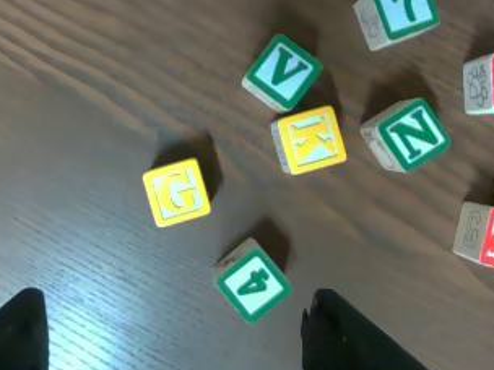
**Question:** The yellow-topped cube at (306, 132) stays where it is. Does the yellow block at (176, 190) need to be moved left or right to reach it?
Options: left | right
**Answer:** right

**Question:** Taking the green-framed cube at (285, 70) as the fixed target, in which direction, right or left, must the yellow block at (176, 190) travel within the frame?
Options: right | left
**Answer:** right

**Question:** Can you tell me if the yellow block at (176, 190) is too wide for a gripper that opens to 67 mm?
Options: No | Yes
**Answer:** No

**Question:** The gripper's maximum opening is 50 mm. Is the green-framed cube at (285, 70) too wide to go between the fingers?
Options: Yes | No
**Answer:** No

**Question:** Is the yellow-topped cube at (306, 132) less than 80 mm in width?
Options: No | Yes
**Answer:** Yes

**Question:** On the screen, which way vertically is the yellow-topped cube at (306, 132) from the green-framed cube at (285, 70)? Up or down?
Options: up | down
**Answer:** down

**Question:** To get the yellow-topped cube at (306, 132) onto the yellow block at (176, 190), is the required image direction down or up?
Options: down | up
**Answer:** down

